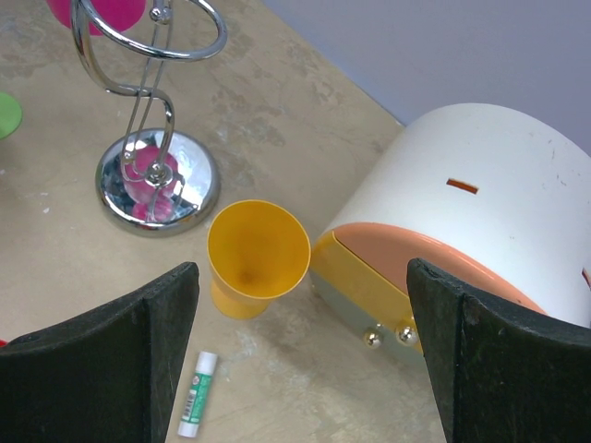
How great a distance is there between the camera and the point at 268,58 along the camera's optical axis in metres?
0.584

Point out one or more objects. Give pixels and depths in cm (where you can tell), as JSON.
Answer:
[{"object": "white-and-orange drawer box", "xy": [480, 194], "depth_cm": 26.2}, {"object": "yellow glass", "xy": [259, 254]}]

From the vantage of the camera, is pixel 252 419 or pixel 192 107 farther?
pixel 192 107

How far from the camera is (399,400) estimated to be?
44.0cm

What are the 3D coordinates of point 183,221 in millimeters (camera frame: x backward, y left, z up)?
(-439, 144, 7)

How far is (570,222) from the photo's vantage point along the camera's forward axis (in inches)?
10.57

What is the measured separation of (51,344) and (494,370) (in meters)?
0.093

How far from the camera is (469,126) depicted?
307 mm

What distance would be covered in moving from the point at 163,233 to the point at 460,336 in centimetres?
39.9

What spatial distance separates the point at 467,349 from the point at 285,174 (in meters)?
0.439

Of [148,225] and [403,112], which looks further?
[403,112]

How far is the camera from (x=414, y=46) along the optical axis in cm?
52.3

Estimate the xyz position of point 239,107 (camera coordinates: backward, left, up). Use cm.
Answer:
(-53.7, 9.2, 17.6)

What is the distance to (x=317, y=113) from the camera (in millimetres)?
568

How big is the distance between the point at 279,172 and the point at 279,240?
7.71 inches

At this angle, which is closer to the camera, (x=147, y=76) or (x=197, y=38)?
(x=147, y=76)

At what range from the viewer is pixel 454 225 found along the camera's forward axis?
0.246 m

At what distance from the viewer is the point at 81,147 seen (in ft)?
1.501
